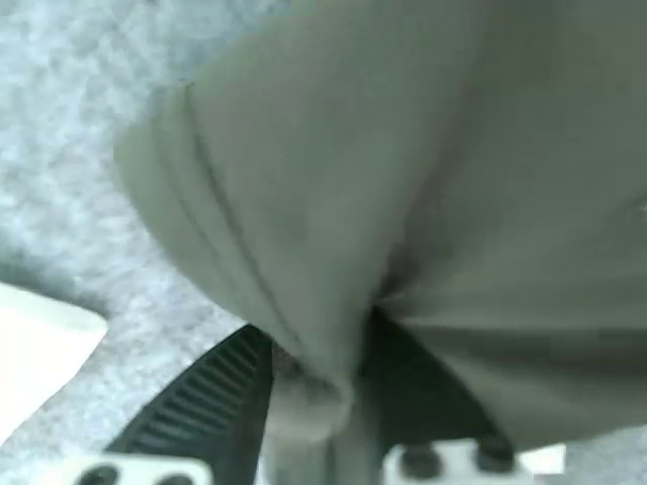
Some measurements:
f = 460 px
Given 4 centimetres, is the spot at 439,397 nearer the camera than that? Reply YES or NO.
NO
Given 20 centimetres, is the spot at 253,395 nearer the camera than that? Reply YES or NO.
YES
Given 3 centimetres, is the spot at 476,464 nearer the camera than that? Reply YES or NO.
NO
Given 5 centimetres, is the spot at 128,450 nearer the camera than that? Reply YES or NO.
NO
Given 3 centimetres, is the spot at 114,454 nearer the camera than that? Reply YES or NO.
NO
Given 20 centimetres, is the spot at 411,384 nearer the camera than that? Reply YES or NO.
YES
